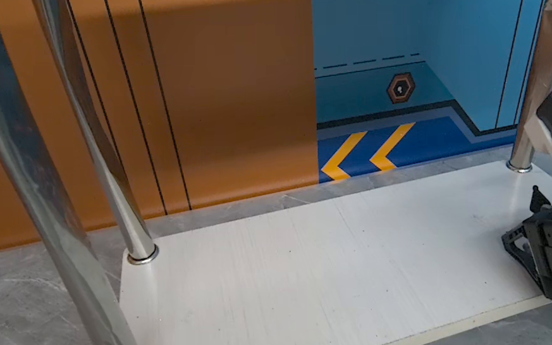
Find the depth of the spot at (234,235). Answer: Roughly 18.1 inches
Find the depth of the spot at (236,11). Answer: Roughly 21.5 inches
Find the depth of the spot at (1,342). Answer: Roughly 18.1 inches
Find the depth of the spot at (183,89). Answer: Roughly 22.7 inches
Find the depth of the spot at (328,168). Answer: Roughly 26.6 inches
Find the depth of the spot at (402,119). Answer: Roughly 26.1 inches
